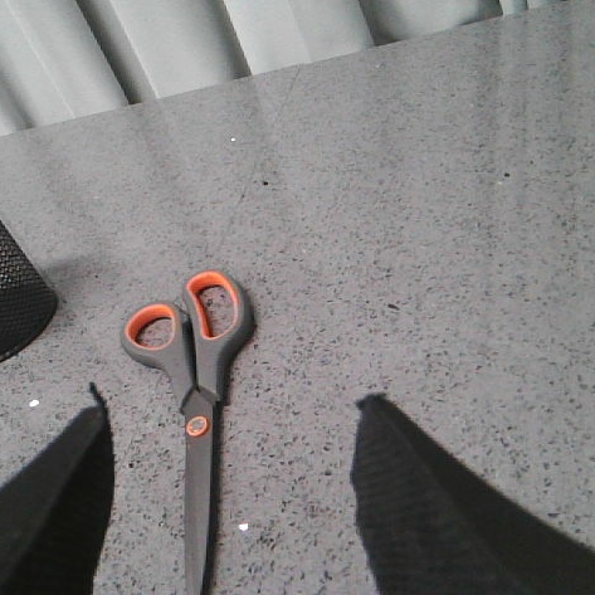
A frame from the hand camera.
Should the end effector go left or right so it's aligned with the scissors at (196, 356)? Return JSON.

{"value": "left"}

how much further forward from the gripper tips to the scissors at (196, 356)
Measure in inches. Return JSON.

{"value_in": 7.8}

